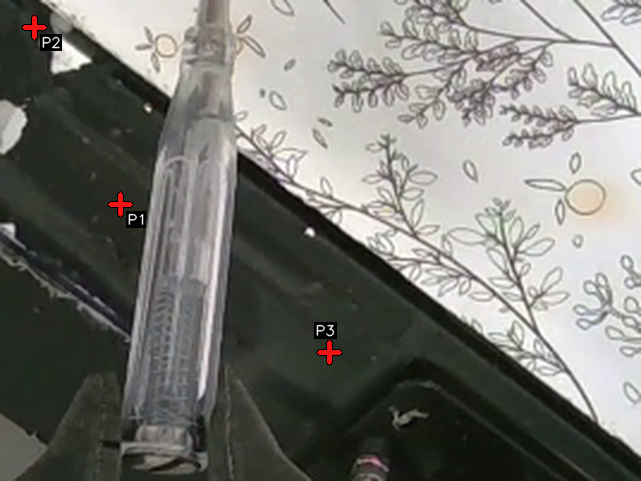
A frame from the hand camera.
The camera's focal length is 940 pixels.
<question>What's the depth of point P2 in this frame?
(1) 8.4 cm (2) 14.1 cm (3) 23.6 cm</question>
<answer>3</answer>
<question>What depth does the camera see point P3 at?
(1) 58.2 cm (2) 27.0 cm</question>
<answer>2</answer>
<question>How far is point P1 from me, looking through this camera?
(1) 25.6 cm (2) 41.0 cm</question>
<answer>1</answer>
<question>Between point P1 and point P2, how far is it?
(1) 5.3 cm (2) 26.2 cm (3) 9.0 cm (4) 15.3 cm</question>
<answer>1</answer>
